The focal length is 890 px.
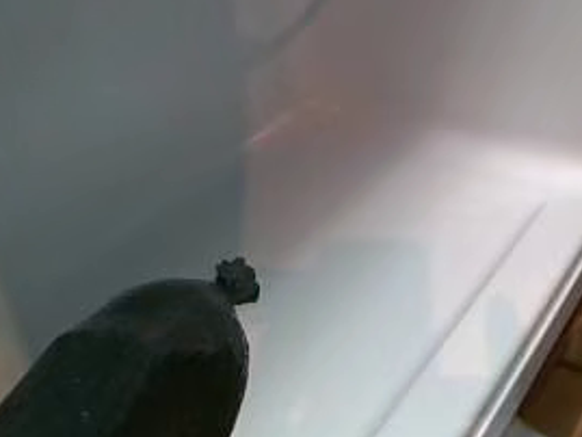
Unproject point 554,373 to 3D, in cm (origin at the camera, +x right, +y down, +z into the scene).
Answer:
(12.2, 7.2, 39.4)

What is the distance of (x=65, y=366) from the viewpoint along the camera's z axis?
3.06 inches

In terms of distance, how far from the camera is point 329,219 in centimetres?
43.8

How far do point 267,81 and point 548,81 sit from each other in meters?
0.150

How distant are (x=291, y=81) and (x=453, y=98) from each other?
90 mm

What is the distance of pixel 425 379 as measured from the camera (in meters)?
0.347

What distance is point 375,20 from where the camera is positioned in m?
0.472

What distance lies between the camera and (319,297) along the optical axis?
391 mm

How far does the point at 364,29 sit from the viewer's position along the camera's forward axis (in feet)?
1.565

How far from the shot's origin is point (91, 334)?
0.276ft

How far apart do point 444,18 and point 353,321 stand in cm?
17.3

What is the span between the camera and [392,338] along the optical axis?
36.7cm

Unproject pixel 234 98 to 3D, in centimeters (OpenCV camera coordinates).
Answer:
(-2.8, -6.2, 47.0)

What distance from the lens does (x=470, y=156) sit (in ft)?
1.550

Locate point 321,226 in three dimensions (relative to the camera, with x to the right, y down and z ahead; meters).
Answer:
(0.016, 0.004, 0.435)

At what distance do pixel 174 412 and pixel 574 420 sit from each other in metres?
0.328
